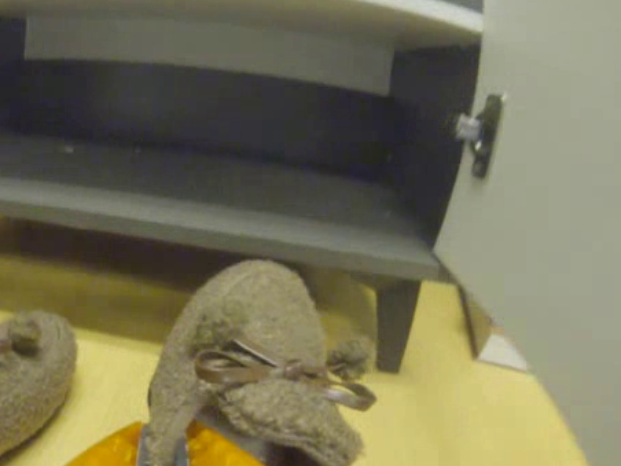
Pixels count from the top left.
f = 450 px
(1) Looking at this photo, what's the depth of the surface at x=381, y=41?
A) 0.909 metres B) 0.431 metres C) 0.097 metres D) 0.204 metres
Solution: B
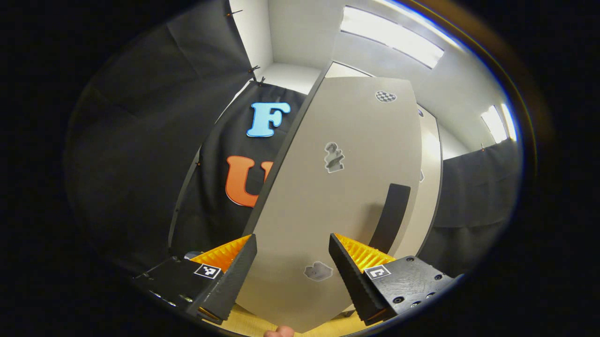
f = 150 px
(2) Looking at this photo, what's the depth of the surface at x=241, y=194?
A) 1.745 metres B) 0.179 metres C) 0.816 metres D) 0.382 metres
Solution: C
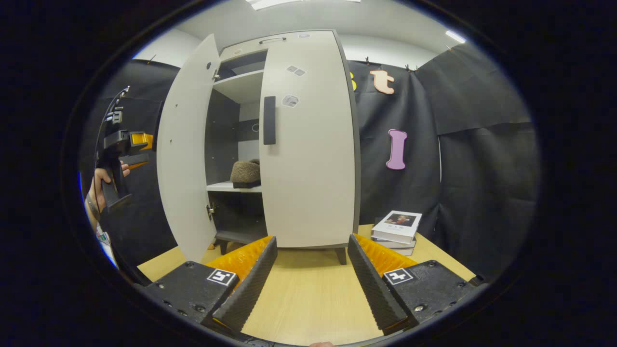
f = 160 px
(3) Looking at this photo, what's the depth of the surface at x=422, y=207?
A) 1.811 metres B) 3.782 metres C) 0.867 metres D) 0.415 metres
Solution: C
